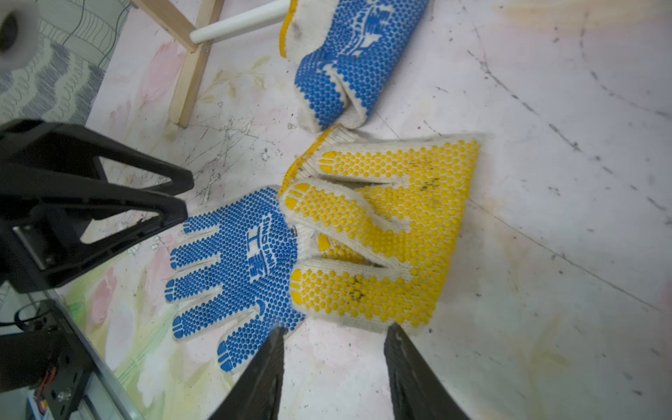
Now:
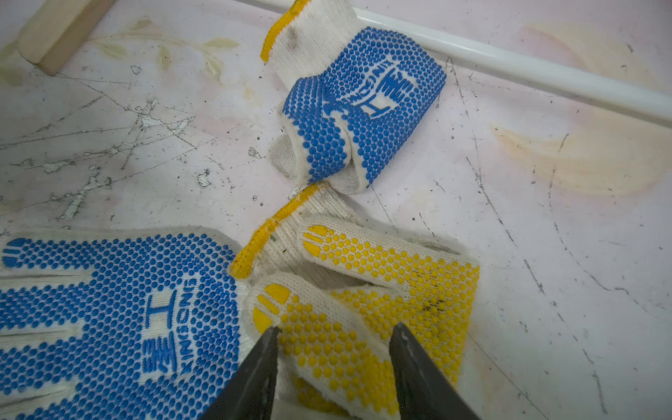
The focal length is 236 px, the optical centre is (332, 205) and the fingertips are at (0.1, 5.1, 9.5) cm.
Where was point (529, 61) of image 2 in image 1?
out of view
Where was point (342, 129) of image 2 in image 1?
[331, 75]
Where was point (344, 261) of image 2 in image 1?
[351, 172]
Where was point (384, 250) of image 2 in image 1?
[382, 154]
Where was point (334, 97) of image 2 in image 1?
[332, 57]
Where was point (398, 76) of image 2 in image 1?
[377, 12]
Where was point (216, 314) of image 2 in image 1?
[282, 234]
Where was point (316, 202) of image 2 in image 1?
[330, 140]
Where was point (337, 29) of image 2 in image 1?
[325, 3]
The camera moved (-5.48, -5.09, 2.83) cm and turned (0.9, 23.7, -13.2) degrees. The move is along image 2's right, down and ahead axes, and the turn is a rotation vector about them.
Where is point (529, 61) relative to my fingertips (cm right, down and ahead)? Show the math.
Same point in image 1: out of view, so can't triangulate
Depth by eye ≈ 16.7 cm
Right of the camera ≈ 14.0 cm
Down from the camera ≈ -9.6 cm
Offset = (right, down, depth) - fingertips = (14.0, -9.6, 16.7) - (0.1, 5.1, 9.5) = (13.9, -14.7, 7.2) cm
Would closing now pinch that exact spot? no
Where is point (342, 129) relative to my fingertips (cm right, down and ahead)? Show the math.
Same point in image 1: (331, 75)
Lens distortion: small
Corrected for the turn = (331, 75) rotated by (-0.9, -23.7, 13.2) degrees = (261, 63)
Parallax in x = 261 - 342 = -81 px
Pixels from centre = 261 - 332 = -71 px
Depth = (focal length * move right - pixels from centre * move ahead) / parallax = (236 * (-5.48) - (-71) * 2.83) / (-81) = (-1293.28 - (-200.93)) / (-81) = -1092.35 / (-81) = 13.5 cm
Right of the camera ≈ 0.5 cm
Down from the camera ≈ -4.0 cm
Offset = (right, down, depth) - fingertips = (0.5, -4.0, 13.5) - (0.1, 5.1, 9.5) = (0.4, -9.1, 4.0) cm
Would closing now pinch that exact spot? no
